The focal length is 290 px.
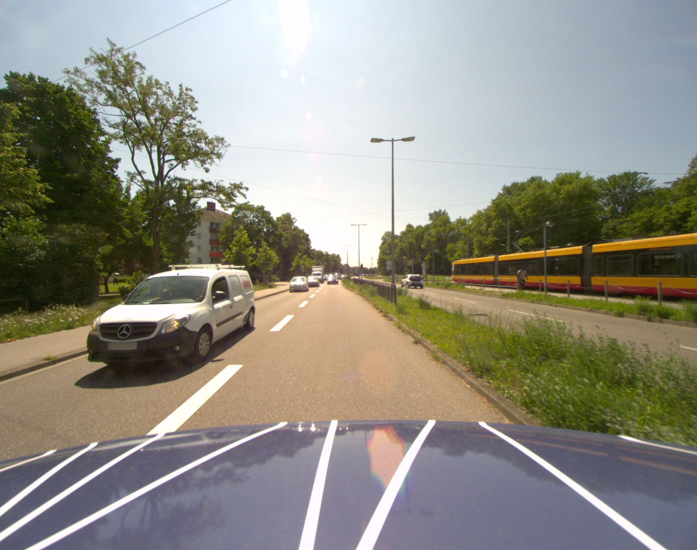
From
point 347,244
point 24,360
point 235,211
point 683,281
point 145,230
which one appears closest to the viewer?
point 24,360

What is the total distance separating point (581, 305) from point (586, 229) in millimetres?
62880

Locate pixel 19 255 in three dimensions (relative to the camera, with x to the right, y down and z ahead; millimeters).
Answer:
(-13116, -763, 10804)

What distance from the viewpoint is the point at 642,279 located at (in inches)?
658

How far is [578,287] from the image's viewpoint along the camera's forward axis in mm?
20882

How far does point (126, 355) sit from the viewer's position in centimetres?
421

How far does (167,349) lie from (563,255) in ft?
85.5

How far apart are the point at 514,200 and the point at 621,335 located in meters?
77.9

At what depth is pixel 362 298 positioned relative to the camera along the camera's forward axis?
19.0m

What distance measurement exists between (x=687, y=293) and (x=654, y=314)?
25.7ft

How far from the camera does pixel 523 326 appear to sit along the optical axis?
9.17 m

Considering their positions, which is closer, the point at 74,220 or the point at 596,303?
the point at 596,303

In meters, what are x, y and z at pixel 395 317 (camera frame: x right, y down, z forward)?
(1.54, 1.43, 9.68)

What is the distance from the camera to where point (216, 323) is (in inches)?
225

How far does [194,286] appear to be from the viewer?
5.85 m

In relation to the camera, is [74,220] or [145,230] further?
[145,230]

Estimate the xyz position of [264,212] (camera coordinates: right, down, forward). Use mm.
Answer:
(-14023, -10298, 46957)

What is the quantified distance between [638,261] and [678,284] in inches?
88.9

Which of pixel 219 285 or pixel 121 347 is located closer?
pixel 121 347

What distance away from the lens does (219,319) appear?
5.92m

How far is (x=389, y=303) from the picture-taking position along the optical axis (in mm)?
13178

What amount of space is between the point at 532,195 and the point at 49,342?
80.1 m

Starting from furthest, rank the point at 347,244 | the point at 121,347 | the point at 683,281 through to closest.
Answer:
1. the point at 347,244
2. the point at 683,281
3. the point at 121,347
